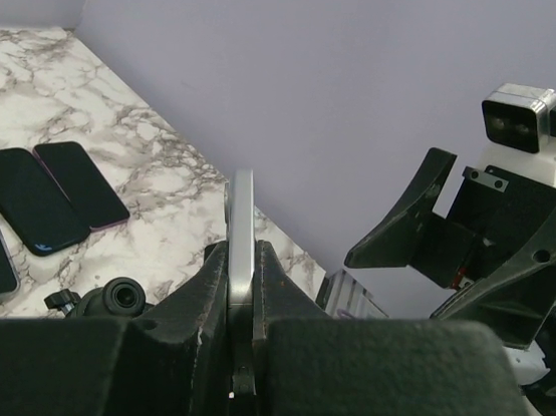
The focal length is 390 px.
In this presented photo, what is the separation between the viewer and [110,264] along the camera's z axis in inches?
18.89

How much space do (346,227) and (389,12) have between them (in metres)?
0.386

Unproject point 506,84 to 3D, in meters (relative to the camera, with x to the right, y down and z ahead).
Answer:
(0.166, -0.090, 0.287)

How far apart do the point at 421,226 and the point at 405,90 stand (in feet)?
1.340

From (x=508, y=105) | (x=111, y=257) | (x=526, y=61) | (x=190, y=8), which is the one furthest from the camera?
(x=190, y=8)

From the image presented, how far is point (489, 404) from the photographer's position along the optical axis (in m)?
0.031

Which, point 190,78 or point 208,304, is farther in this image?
point 190,78

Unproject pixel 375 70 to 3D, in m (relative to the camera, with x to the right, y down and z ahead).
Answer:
(0.164, -0.231, 0.659)

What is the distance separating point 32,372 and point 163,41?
32.17 inches

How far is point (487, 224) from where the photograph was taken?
0.297 metres

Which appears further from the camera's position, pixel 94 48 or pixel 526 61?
pixel 94 48

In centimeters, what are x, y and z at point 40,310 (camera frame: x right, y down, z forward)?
(-24.1, 10.4, 39.0)

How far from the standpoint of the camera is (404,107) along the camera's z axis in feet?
2.191

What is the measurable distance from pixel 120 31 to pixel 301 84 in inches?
15.17

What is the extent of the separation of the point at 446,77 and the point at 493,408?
690 mm

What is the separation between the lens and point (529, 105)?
0.861 ft

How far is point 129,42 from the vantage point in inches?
30.27

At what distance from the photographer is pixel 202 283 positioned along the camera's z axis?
102mm

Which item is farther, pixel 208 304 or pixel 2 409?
pixel 208 304

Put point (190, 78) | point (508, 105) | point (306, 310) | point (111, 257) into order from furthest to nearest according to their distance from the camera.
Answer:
point (190, 78), point (111, 257), point (508, 105), point (306, 310)

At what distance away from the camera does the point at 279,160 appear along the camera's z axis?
2.528 ft

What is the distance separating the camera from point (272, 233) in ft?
2.504

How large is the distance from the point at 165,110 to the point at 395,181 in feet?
1.574
